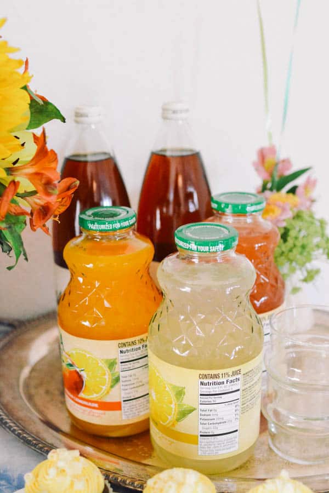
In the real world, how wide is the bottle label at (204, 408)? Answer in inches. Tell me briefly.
roughly 4 in
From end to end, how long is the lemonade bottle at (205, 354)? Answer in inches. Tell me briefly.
Approximately 9 in.
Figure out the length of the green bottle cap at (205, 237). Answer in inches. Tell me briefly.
My estimate is 2 in.
